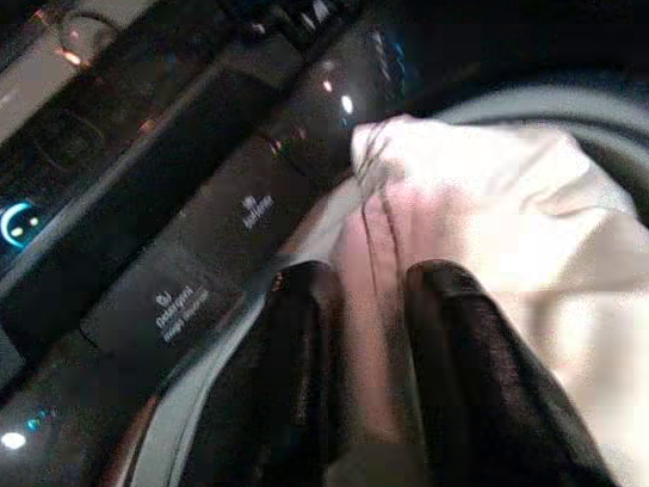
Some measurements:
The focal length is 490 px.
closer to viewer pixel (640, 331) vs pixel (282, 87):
Pixel (640, 331).
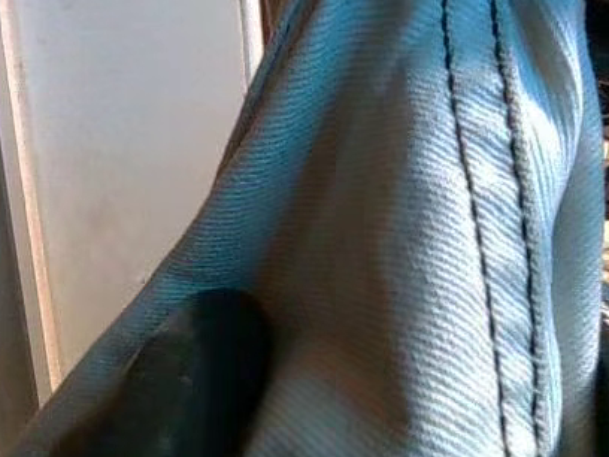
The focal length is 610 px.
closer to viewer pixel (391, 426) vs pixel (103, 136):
Pixel (391, 426).
